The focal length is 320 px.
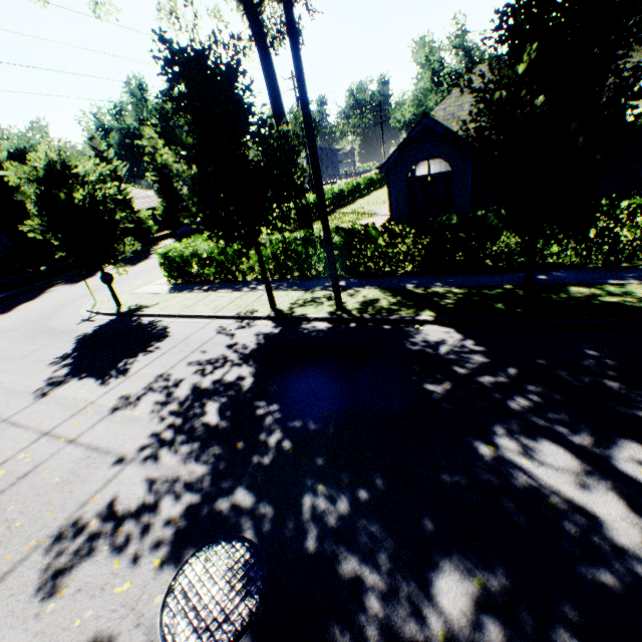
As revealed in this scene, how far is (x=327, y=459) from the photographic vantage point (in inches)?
188

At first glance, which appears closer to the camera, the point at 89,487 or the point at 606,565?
the point at 606,565

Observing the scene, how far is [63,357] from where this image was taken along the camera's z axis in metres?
10.2

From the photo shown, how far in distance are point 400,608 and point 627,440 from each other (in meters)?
3.63

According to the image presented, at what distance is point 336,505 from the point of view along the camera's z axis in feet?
13.4

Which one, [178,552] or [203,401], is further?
[203,401]

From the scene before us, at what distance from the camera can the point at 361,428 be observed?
520 centimetres

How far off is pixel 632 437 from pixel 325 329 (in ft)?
20.1

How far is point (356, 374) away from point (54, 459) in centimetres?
583

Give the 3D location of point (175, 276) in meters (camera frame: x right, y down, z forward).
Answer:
(-7.39, -2.26, 16.25)

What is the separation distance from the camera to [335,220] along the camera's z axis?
25.6 meters

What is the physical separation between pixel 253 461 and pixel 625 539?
14.7ft

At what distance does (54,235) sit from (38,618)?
42.6ft

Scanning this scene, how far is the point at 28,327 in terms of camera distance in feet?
45.9

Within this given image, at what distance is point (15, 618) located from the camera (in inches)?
141

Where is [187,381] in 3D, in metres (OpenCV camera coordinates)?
(-3.14, 1.42, 7.52)

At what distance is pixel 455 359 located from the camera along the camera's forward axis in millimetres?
6426

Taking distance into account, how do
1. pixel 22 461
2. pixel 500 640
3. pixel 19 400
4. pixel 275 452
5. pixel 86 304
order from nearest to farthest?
pixel 500 640 → pixel 275 452 → pixel 22 461 → pixel 19 400 → pixel 86 304

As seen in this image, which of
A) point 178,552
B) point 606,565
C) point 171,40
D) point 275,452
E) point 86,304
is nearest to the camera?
point 606,565

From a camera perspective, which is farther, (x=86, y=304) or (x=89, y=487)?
(x=86, y=304)

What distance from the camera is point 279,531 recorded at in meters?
3.93

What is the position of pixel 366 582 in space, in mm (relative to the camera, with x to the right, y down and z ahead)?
(468, 2678, 3289)

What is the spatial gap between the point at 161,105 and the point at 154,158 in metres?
1.47
